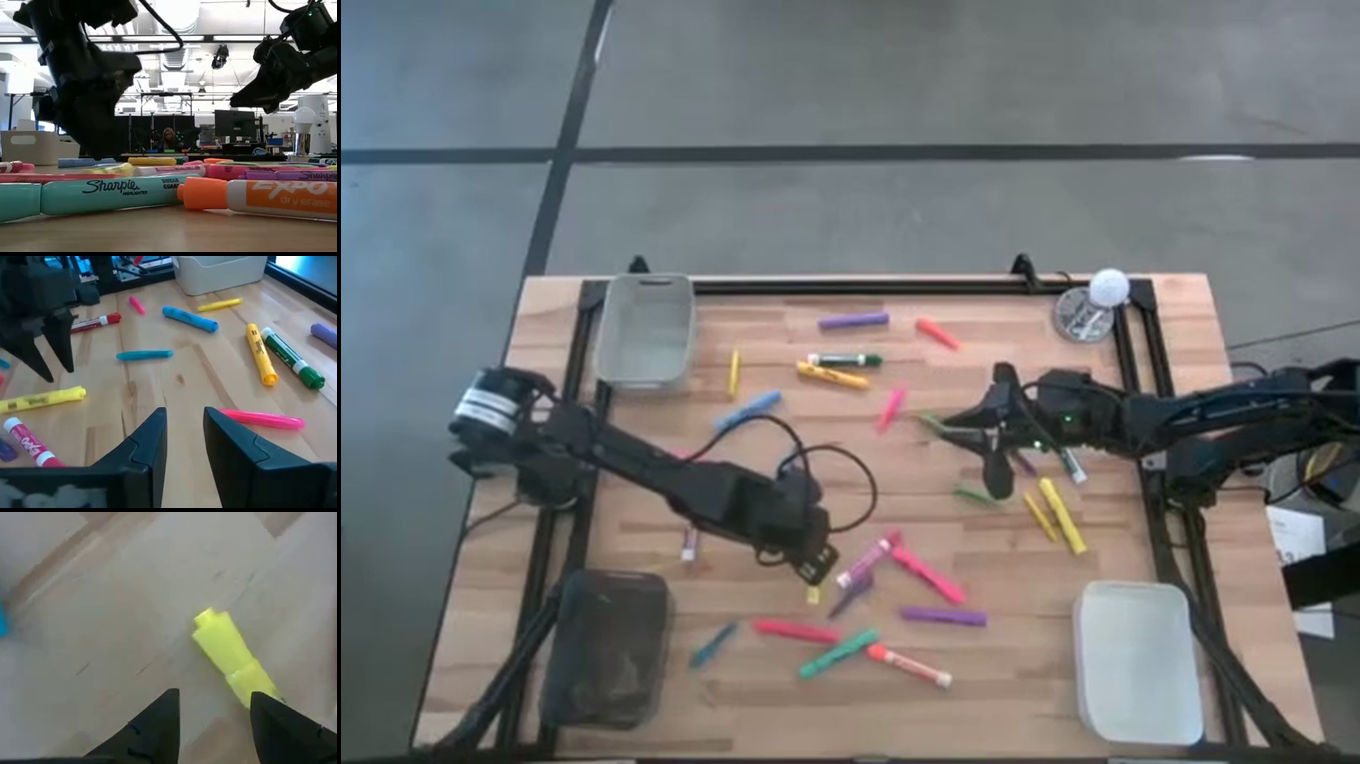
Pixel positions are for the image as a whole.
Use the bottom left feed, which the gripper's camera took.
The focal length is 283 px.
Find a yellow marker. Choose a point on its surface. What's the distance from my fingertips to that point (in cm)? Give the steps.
Where the fingertips would meet: at (219, 702), depth ≈ 11.0 cm
Yellow marker: at (232, 660), depth ≈ 11.9 cm
Ahead = object depth - fingertip depth = 11.9 - 11.0 = 0.9 cm
Right of the fingertips ≈ 0.7 cm
Down from the fingertips ≈ -1.6 cm
Total distance = sqrt(ahead^2 + right^2 + down^2) = sqrt(0.9^2 + 0.7^2 + (-1.6)^2) = 2.0 cm
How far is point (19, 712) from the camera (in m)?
0.11
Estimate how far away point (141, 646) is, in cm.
12.2
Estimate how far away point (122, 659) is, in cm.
12.0
